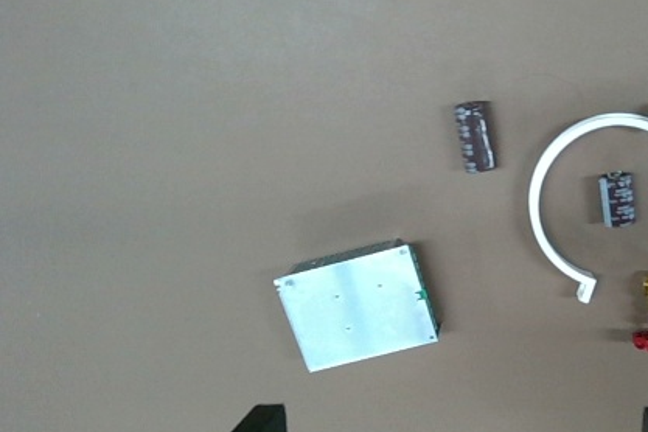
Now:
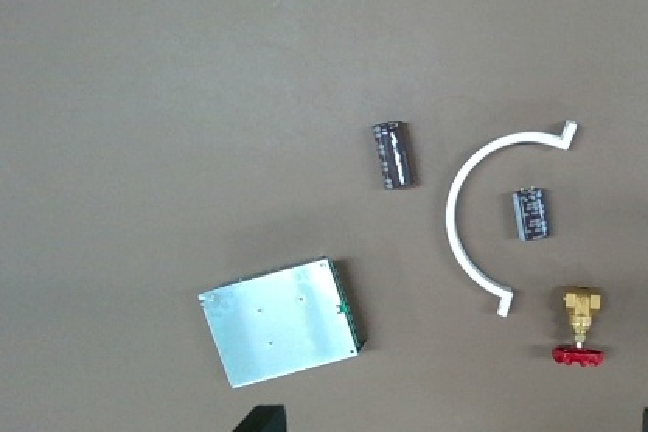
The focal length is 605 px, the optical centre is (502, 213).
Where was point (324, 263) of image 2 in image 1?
[404, 249]
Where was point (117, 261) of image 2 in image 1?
[185, 242]
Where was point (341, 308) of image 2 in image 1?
[421, 295]
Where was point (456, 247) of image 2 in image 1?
[538, 232]
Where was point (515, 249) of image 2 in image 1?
[597, 234]
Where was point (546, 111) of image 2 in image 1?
[636, 90]
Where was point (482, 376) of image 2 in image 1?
[559, 360]
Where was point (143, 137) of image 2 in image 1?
[209, 114]
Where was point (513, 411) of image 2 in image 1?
[588, 393]
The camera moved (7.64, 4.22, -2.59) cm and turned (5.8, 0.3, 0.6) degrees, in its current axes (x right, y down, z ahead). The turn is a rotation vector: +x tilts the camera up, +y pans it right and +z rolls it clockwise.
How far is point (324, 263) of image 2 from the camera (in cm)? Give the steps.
Match in image 1: (404, 249)
Lens distortion: small
With the camera's turn undone = (404, 249) rotated by (-5.8, -0.3, -0.6) degrees = (400, 312)
Shift in x = 400 - 324 = 76 px
Pixels from centre = 400 - 502 = -102 px
Depth = (focal length * move right - pixels from centre * move ahead) / shift = (605 * 7.64 - (-102) * (-2.59)) / 76 = (4622.2 - 264.18) / 76 = 4358.02 / 76 = 57.3 cm
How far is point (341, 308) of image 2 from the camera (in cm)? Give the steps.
Match in image 1: (421, 295)
Lens distortion: small
With the camera's turn undone = (421, 295) rotated by (-5.8, -0.3, -0.6) degrees = (417, 359)
Shift in x = 417 - 341 = 76 px
Pixels from centre = 417 - 502 = -85 px
Depth = (focal length * move right - pixels from centre * move ahead) / shift = (605 * 7.64 - (-85) * (-2.59)) / 76 = (4622.2 - 220.15) / 76 = 4402.05 / 76 = 57.9 cm
